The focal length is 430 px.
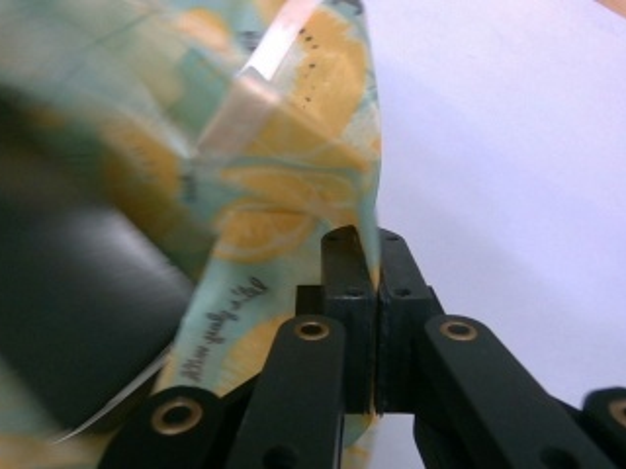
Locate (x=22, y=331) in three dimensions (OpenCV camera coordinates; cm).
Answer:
(-8.0, 2.7, 11.8)

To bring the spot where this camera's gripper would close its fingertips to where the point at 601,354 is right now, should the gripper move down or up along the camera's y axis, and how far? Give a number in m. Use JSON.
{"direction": "down", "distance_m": 0.048}

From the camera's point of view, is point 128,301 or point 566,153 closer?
point 128,301

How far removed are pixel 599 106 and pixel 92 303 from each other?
28.1cm

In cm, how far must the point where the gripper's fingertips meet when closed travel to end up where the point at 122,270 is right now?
7.0

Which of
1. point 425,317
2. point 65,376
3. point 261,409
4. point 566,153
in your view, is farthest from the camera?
point 566,153

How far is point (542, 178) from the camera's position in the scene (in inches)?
8.68

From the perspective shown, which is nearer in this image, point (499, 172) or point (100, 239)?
point (100, 239)

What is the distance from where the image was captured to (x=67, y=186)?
0.445 ft

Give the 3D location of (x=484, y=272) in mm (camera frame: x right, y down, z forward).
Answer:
(79, 18, 195)

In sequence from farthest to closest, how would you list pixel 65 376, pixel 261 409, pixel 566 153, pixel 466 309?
pixel 566 153, pixel 466 309, pixel 65 376, pixel 261 409

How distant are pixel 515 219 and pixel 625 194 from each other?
0.070 m

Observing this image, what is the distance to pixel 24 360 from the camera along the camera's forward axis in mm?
115

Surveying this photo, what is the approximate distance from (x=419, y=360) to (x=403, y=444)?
0.108 meters

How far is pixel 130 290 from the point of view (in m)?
0.125

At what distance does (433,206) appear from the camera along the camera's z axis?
20.6 centimetres

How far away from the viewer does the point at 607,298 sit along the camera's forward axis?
19.8cm

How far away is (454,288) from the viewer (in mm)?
190

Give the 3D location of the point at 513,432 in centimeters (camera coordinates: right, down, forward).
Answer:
(2.3, 2.3, 4.8)

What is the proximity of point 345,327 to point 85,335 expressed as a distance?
0.081m

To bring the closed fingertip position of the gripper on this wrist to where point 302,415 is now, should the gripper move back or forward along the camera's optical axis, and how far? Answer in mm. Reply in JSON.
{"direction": "back", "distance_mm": 60}

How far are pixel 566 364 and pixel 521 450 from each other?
0.546 ft

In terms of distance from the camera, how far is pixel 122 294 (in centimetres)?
12.4

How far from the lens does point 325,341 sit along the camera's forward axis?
6.8 centimetres

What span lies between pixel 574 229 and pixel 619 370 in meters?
0.068

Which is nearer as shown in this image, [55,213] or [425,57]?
[55,213]

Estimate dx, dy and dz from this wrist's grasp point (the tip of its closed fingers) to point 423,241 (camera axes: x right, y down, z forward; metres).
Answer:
(0.040, -0.003, 0.086)
